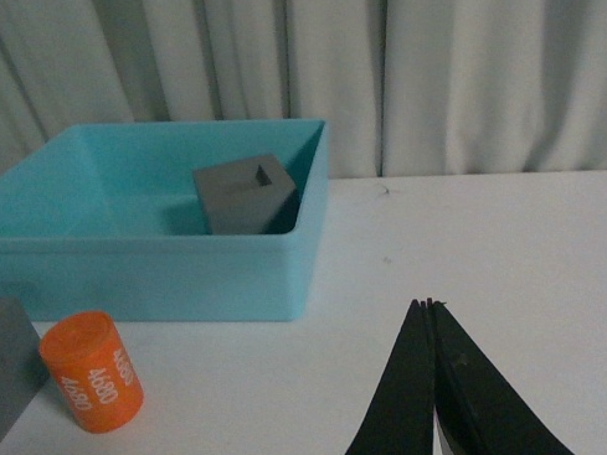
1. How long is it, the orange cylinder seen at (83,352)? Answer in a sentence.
Along its longest axis, the orange cylinder seen at (83,352) measures 9.1 cm.
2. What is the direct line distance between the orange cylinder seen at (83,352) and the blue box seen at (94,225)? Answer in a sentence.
A string stretched from the orange cylinder seen at (83,352) to the blue box seen at (94,225) would measure 31.1 cm.
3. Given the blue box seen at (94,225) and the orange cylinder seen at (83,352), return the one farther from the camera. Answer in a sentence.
Of the blue box seen at (94,225) and the orange cylinder seen at (83,352), the one with the larger depth is the blue box.
